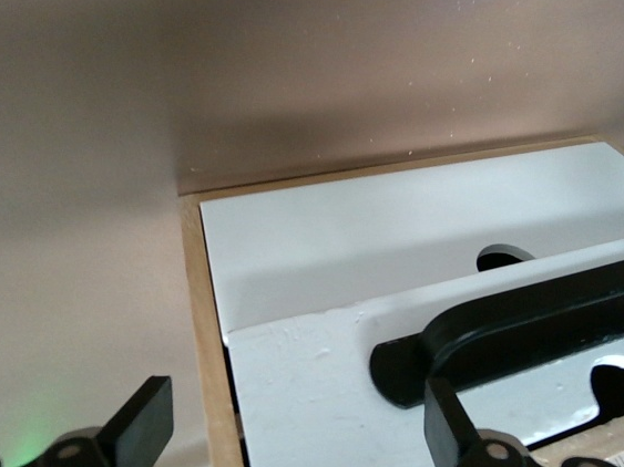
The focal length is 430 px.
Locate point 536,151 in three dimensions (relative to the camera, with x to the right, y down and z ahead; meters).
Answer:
(0.179, -0.066, 0.333)

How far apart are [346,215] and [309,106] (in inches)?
2.75

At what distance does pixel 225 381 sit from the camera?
0.631ft

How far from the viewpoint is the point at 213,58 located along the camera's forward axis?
0.221m

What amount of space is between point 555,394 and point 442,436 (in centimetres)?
9.9

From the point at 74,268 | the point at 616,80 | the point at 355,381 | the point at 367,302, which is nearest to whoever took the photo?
the point at 355,381

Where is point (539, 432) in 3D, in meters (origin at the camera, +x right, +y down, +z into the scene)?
(0.096, 0.084, 0.179)

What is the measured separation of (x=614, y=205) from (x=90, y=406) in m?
0.478

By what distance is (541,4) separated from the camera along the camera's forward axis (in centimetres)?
25.5

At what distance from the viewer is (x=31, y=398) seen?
0.381 meters

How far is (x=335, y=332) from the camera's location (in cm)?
20.6

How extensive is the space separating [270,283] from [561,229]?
18.6 cm

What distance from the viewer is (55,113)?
21.8 cm

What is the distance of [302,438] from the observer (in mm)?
172

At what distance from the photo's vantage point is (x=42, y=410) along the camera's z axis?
0.398 metres

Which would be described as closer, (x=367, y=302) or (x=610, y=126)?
(x=367, y=302)

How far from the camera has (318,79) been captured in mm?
247

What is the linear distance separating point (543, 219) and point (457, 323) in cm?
13.3

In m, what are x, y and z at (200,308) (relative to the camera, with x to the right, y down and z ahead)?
(-0.057, 0.038, 0.221)

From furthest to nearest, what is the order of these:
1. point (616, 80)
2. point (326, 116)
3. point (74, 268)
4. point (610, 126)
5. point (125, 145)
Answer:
point (610, 126) → point (616, 80) → point (74, 268) → point (326, 116) → point (125, 145)

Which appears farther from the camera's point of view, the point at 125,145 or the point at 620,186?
the point at 620,186

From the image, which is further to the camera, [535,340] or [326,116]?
[326,116]

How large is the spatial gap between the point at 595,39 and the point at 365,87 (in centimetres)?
17.2
